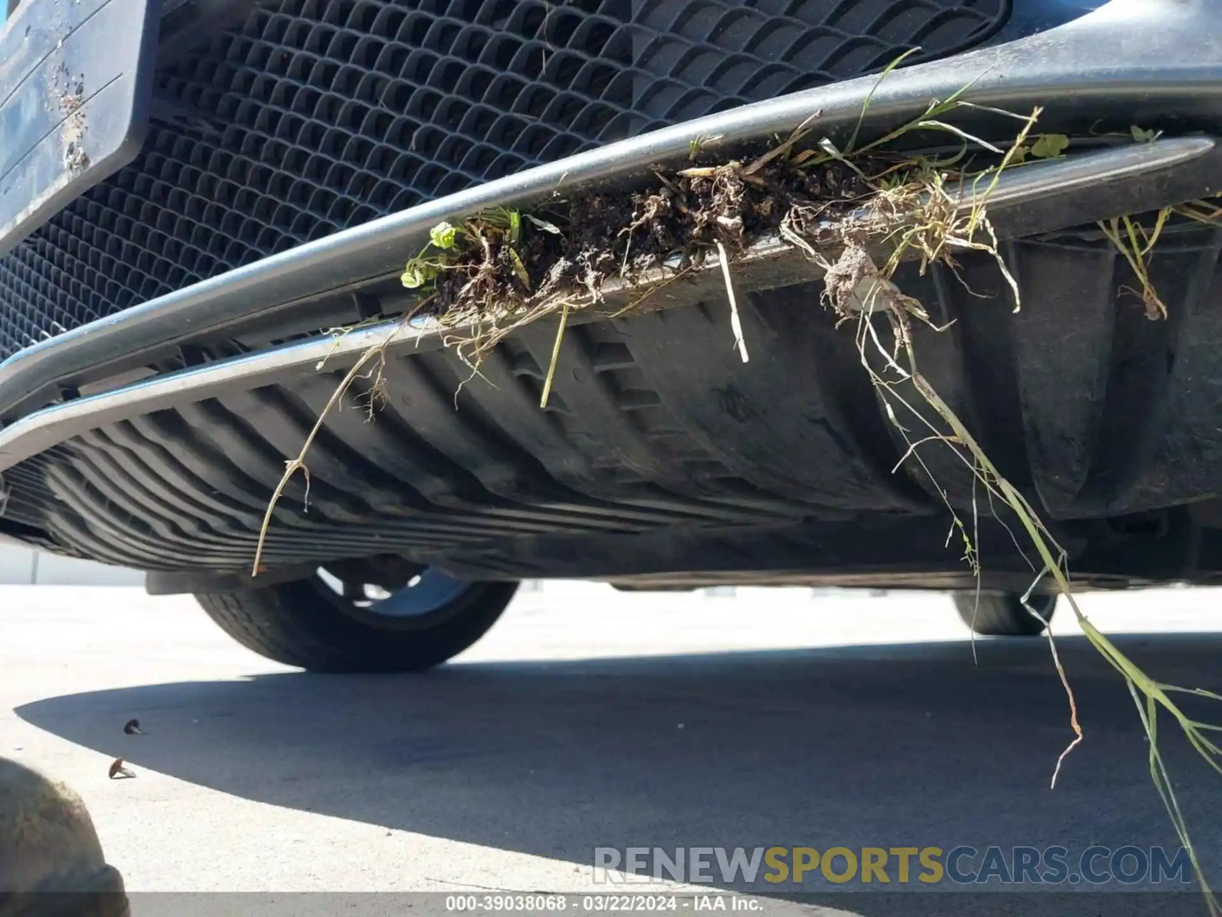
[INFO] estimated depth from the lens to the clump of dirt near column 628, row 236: 4.4 feet
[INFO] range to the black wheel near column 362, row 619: 9.6 feet
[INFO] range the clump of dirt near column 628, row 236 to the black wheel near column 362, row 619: 5.5 feet
